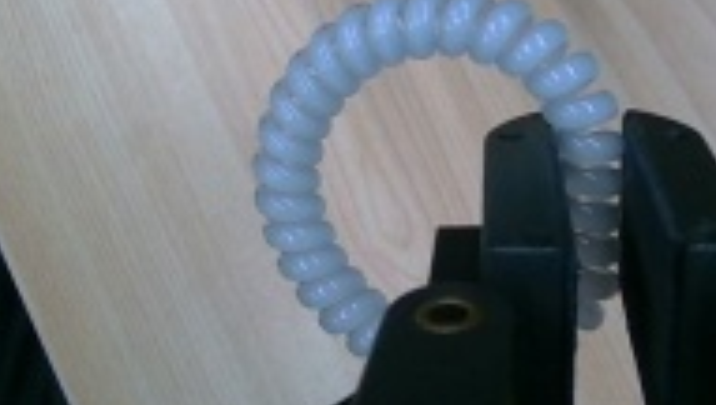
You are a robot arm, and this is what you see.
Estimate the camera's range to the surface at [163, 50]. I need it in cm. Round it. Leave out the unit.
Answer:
28
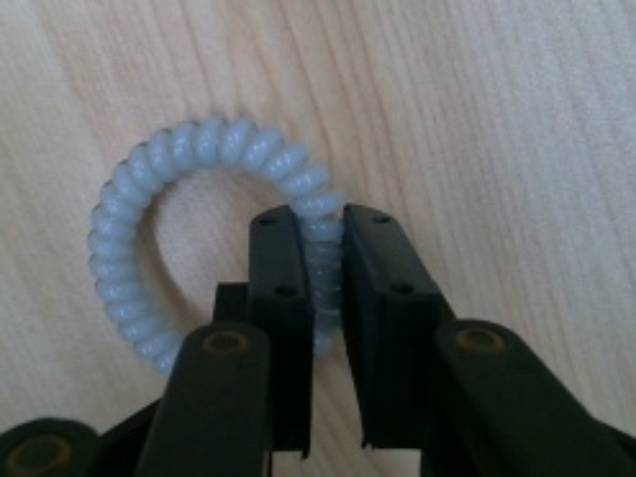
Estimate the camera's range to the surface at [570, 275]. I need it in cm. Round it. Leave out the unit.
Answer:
12
